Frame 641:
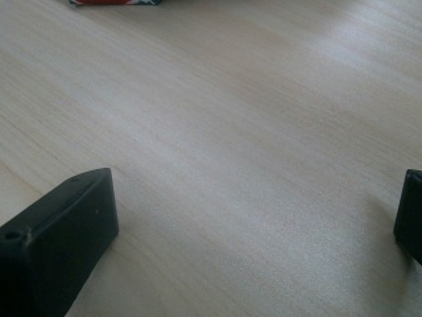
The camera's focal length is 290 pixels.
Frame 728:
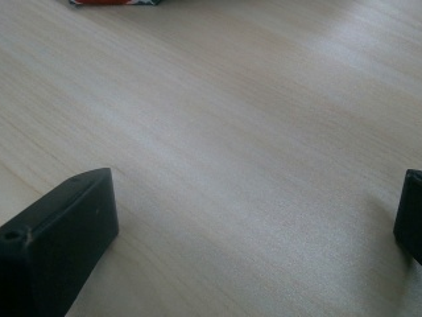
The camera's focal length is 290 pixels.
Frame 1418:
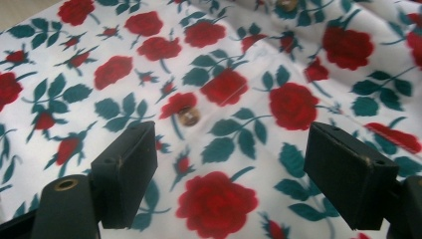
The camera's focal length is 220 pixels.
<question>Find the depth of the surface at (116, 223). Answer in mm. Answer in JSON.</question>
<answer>{"estimate_mm": 64}</answer>
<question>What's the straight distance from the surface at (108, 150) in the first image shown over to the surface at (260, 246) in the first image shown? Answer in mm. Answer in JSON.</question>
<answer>{"estimate_mm": 67}</answer>
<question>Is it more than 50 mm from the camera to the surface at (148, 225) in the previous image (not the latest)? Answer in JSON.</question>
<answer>{"estimate": true}</answer>
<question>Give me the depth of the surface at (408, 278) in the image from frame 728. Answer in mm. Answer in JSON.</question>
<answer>{"estimate_mm": 86}</answer>
